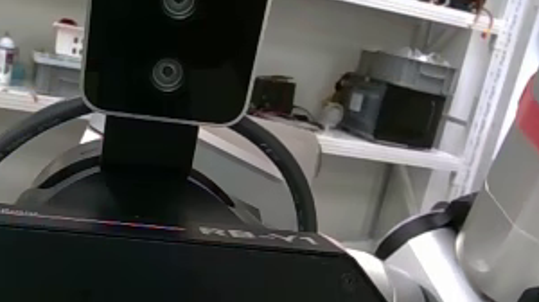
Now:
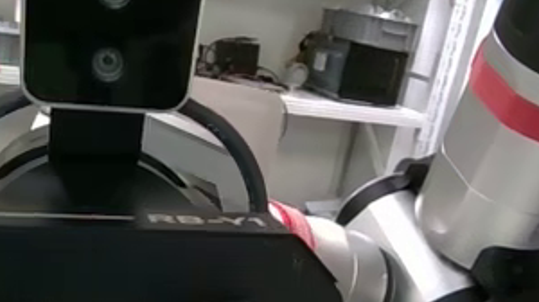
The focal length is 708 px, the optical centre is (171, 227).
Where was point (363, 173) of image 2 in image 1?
[398, 213]
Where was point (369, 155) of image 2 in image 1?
[403, 197]
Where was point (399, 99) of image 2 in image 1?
[435, 142]
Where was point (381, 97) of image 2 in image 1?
[417, 140]
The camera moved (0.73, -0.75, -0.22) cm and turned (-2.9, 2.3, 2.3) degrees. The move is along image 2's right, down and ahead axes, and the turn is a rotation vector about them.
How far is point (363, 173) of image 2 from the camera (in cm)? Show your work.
In image 1: (398, 213)
Lens distortion: small
Corrected for the turn = (398, 213) rotated by (2.9, -2.3, -2.3) degrees = (366, 169)
Parallax in y = 169 − 173 = -4 px, too small to triangulate
Depth ≈ 349.6 cm
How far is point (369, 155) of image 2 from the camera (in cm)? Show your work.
In image 1: (403, 197)
Lens distortion: small
Corrected for the turn = (403, 197) rotated by (2.9, -2.3, -2.3) degrees = (371, 153)
Parallax in x = 371 − 369 = 2 px, too small to triangulate
Depth ≈ 347.1 cm
